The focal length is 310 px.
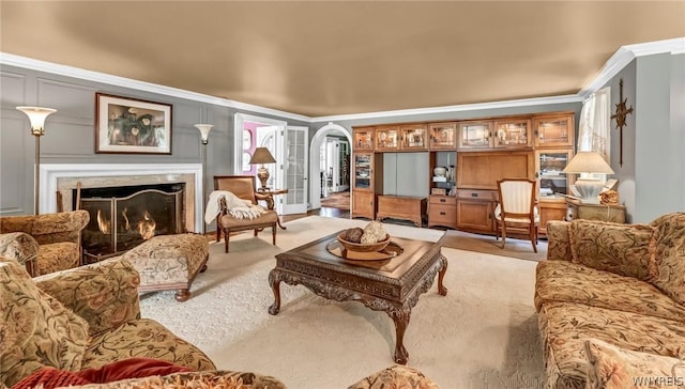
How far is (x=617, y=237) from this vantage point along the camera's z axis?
2000 millimetres

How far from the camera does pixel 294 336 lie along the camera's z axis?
6.89ft

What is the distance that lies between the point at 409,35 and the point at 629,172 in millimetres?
2755

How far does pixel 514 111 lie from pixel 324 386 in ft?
18.2

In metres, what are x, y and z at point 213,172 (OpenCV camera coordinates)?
(-2.32, -0.40, 5.55)

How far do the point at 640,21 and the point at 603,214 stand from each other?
5.95 ft

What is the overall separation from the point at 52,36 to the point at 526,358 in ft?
15.1

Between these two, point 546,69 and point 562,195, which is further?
point 562,195

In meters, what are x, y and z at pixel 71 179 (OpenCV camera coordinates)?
(-3.36, -0.19, 3.82)

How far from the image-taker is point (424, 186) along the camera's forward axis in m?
6.38

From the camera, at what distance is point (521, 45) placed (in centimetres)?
298

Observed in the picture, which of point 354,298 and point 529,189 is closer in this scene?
point 354,298

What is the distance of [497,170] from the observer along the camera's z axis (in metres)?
5.28

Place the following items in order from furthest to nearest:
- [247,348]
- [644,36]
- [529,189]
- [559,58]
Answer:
[529,189]
[559,58]
[644,36]
[247,348]

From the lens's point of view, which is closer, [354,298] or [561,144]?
[354,298]

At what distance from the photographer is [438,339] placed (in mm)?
2070

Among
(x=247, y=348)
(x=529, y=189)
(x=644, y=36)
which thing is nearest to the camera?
(x=247, y=348)

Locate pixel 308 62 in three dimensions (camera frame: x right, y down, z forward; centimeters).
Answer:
(-38, -151, 351)

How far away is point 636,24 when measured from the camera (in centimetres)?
253

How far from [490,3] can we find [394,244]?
197 centimetres

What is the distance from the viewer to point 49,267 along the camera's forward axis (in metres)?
2.32

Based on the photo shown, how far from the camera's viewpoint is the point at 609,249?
2.00 metres

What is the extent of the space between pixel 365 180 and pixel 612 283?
5.01 m
